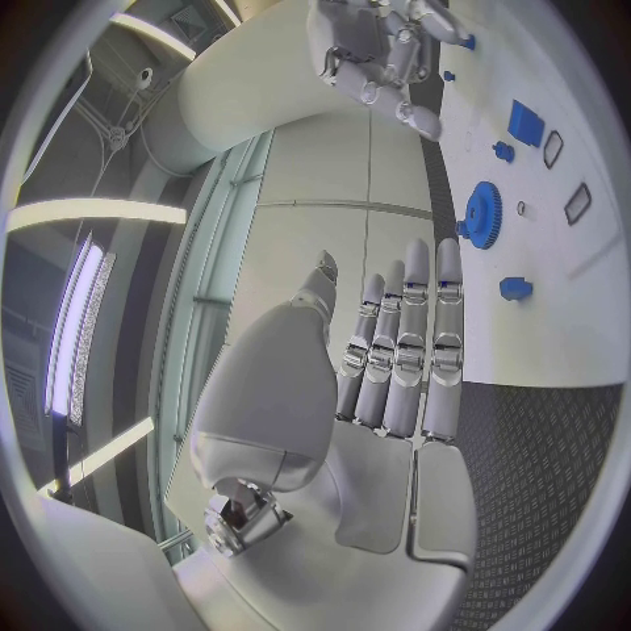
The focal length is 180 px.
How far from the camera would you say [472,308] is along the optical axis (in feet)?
0.583

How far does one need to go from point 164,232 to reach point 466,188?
2657 mm

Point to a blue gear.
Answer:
(484, 214)

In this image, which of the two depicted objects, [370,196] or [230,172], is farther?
[230,172]

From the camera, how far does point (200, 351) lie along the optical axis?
187.6 cm

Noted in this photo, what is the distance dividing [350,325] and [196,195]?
2.238 metres

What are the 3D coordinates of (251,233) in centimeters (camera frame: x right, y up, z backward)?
(-50.7, 51.7, -123.7)

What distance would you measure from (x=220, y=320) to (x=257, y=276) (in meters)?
0.969

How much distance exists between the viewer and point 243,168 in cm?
212.3

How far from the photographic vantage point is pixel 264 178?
126.2 centimetres

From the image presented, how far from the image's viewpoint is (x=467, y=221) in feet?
0.521

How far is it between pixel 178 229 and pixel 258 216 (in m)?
1.243

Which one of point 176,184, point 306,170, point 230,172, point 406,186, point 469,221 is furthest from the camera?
point 230,172

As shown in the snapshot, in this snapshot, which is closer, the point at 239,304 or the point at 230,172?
the point at 239,304

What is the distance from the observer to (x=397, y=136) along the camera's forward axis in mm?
1012

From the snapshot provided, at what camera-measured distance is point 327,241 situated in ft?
3.601

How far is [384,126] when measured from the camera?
3.421 ft

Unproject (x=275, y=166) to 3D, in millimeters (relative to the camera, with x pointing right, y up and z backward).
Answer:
(-364, 1020, -1265)
